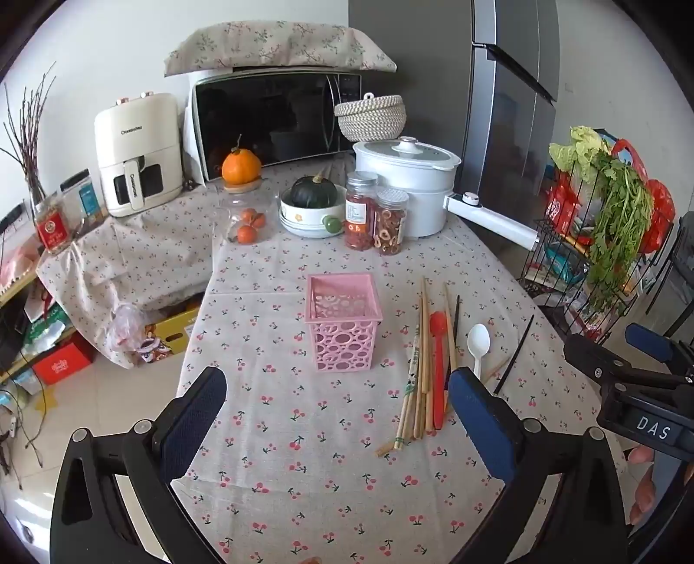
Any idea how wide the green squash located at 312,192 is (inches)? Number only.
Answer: 3.9
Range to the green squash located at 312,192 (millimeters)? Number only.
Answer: 519
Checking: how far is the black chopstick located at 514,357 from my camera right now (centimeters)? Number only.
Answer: 32.4
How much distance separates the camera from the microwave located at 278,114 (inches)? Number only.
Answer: 21.1
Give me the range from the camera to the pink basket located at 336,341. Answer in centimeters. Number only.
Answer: 28.4
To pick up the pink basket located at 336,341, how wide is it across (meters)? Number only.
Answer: 0.072
